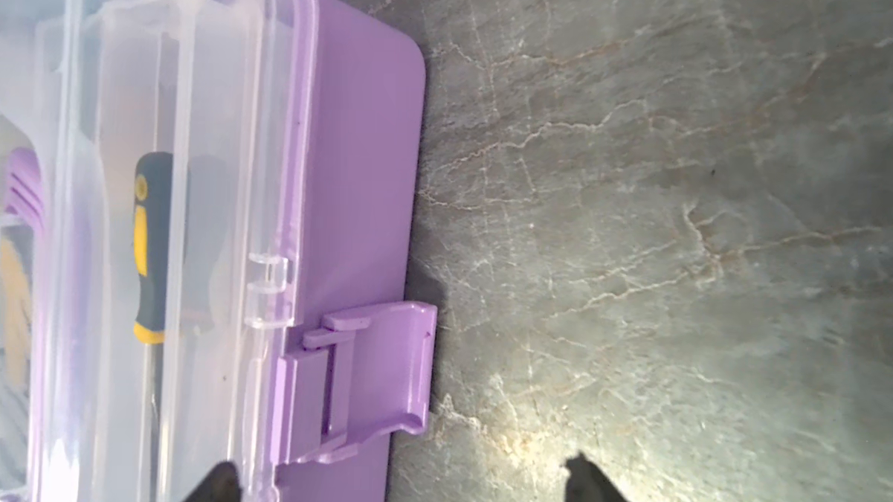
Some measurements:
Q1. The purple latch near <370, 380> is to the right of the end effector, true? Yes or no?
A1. no

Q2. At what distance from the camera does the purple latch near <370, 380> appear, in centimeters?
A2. 18.1

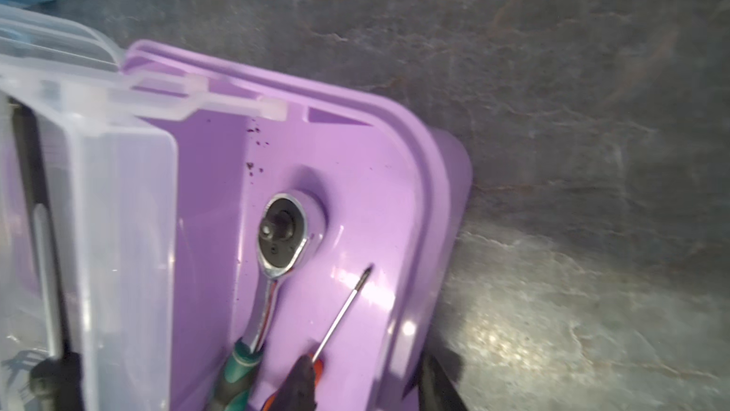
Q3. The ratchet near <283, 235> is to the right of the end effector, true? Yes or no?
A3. no

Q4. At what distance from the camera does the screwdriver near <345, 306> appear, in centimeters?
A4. 16.4

